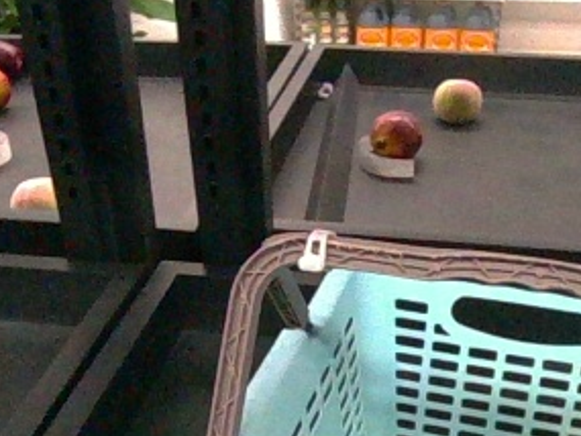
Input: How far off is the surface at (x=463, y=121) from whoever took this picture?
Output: ~143.4 centimetres.
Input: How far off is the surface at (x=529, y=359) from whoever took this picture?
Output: ~58.4 centimetres.
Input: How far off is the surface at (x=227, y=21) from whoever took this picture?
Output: ~78.0 centimetres.
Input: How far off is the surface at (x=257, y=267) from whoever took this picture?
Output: ~40.4 centimetres.
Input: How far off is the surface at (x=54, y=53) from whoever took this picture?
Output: ~79.6 centimetres.
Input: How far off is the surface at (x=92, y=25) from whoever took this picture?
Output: ~80.5 centimetres.
